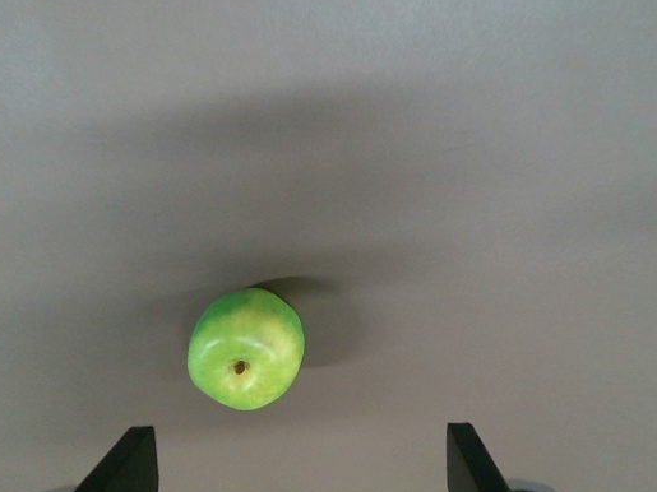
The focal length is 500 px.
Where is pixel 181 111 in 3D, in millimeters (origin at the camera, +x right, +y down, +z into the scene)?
(-97, -89, 330)

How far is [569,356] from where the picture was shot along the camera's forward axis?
1.252 ft

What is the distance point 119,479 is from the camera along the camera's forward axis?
4.83 inches

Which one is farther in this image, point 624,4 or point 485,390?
point 485,390

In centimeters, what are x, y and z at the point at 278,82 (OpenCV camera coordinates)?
(-3.2, -10.5, 31.9)

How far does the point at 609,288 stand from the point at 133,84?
363 millimetres

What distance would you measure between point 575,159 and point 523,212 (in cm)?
4.7

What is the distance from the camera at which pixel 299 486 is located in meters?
0.452

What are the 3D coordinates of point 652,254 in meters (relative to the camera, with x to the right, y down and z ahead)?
(0.231, 0.006, 0.345)

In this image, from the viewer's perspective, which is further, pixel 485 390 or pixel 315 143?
pixel 485 390

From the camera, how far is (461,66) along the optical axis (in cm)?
30.8

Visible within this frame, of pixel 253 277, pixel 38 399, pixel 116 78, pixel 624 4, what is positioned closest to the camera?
pixel 624 4

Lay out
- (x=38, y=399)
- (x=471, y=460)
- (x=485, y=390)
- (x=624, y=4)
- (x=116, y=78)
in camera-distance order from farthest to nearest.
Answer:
(x=38, y=399) > (x=485, y=390) > (x=116, y=78) > (x=624, y=4) > (x=471, y=460)

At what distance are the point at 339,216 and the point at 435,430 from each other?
0.209m

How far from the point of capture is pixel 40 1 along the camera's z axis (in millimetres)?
310

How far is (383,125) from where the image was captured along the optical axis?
324mm

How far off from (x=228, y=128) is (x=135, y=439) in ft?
0.773

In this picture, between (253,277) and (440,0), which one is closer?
(440,0)

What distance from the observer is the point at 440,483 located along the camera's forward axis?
17.33 inches

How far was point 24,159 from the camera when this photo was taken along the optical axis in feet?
1.148

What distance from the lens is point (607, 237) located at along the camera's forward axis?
34.3cm

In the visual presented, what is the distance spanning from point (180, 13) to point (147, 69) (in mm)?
42

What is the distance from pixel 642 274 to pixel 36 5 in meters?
0.446
